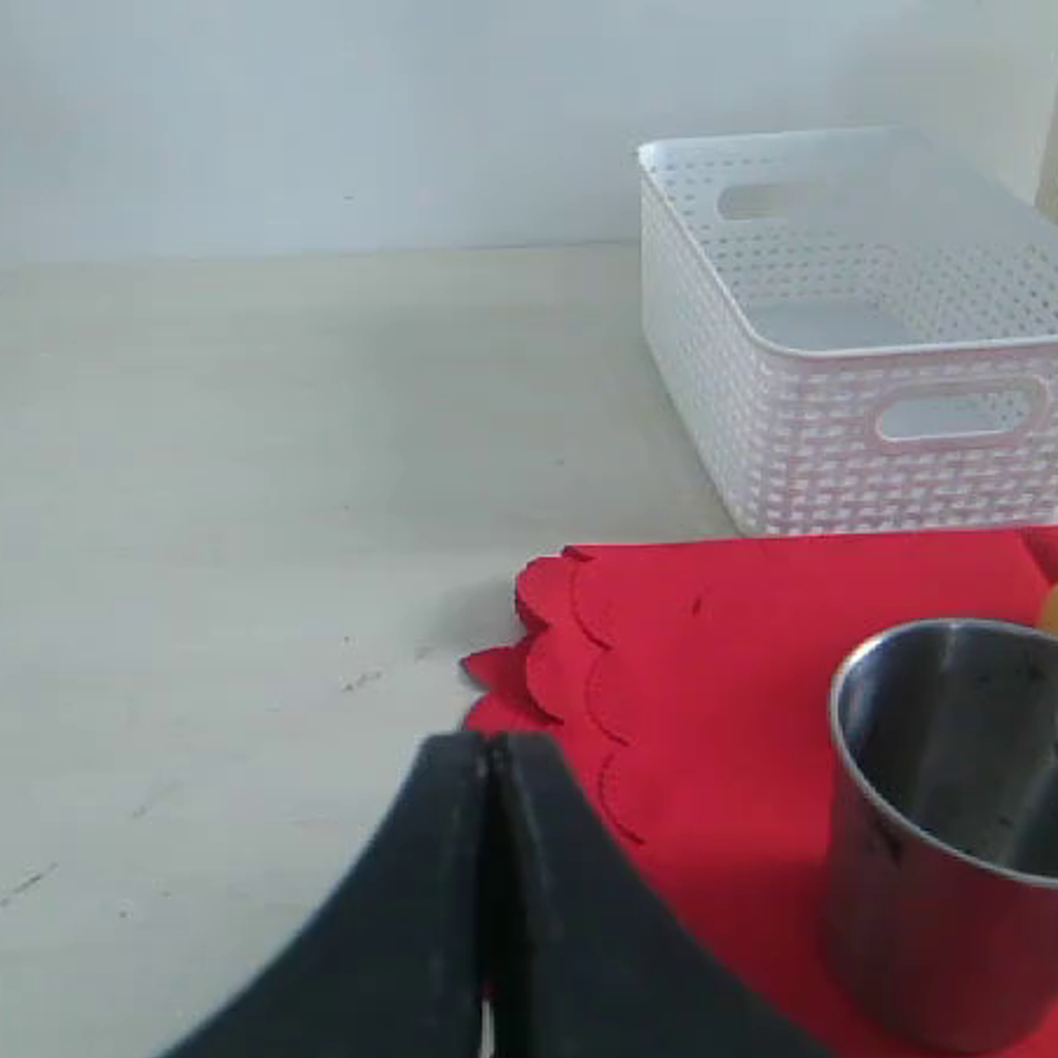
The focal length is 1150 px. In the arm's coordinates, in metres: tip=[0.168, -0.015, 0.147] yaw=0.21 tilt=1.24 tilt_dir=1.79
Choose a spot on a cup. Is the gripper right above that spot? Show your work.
Cup: pixel (1005, 822)
Spot straight below the gripper: below the picture
Gap right in the picture ≈ 0.128 m
Gap up in the picture ≈ 0.106 m
Picture right, in the arm's axes = (cos(yaw), sin(yaw)) = (cos(0.21), sin(0.21)) = (0.978, 0.208)
Picture up, in the arm's axes = (-sin(yaw), cos(yaw)) = (-0.208, 0.978)
Move = gap right · picture right + gap up · picture up = 0.128 · (0.978, 0.208) + 0.106 · (-0.208, 0.978) = (0.103, 0.130) m
Goal = tip + move = (0.168, -0.015) + (0.103, 0.130) = (0.271, 0.115) m
Length of the move = √(0.103² + 0.130²) = 0.166 m
Lined up (within 0.02 m)? 0.166 ≥ 0.02, so no
